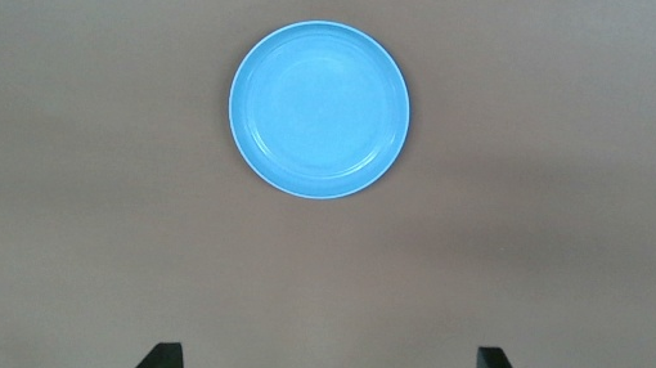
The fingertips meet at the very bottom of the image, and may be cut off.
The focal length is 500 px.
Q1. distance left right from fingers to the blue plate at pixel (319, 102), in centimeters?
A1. Left: 4.0 cm.

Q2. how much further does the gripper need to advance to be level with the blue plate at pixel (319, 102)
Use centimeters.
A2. 42.0 cm.

